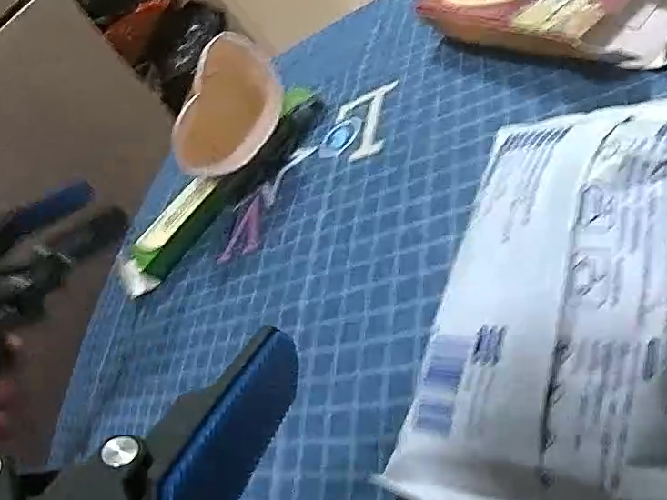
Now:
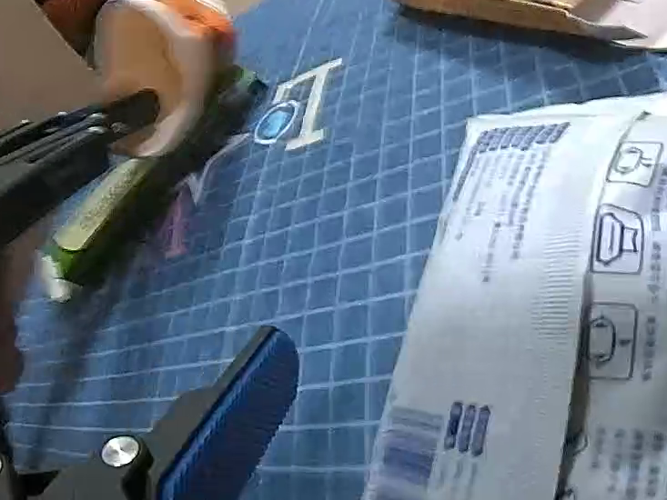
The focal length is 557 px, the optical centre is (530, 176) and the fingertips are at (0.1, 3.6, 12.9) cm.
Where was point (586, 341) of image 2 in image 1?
[572, 280]
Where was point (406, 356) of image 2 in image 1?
[444, 308]
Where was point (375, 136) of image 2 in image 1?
[425, 146]
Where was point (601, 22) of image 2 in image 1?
[606, 47]
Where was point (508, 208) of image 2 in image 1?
[521, 191]
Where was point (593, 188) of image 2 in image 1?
[581, 172]
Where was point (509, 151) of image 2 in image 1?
[525, 149]
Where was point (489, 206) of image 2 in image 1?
[508, 191]
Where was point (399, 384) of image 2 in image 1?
[440, 323]
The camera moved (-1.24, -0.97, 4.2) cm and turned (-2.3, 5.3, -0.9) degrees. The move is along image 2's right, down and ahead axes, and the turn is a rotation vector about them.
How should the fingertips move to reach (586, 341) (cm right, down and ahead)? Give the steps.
Same point in image 1: (572, 280)
Lens distortion: small
With the camera's turn undone = (572, 280) rotated by (2.3, -5.3, 0.9) degrees = (519, 257)
Shift in y = 257 − 341 = -84 px
Pixels from centre = 257 − 176 = 81 px
Depth = (focal length × move down − pixels from centre × move ahead) ÷ shift = (557 × (-0.97) − 81 × 4.2) ÷ (-84) = (-540.29 − 340.2) ÷ (-84) = -880.49 ÷ (-84) = 10.5 cm
Right of the camera = (x − centre x) × depth ÷ focal length = (586 − 530) × 10.5 ÷ 557 = 1.1 cm
Down from the camera = (y − centre y) × depth ÷ focal length = (341 − 176) × 10.5 ÷ 557 = 3.1 cm
Offset = (right, down, depth) − fingertips = (1.1, 3.1, 10.5) − (0.1, 3.6, 12.9) = (1.0, -0.5, -2.4) cm
Would the fingertips close on that exact spot? maybe
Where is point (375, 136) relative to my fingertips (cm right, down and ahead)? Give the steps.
Same point in image 1: (425, 146)
Lens distortion: too large to triangulate
Depth ≈ 20.9 cm
Right of the camera ≈ -6.0 cm
Down from the camera ≈ -1.5 cm
Offset = (right, down, depth) − fingertips = (-6.0, -1.5, 20.9) − (0.1, 3.6, 12.9) = (-6.1, -5.1, 8.0) cm
Would the fingertips close on that exact spot? no
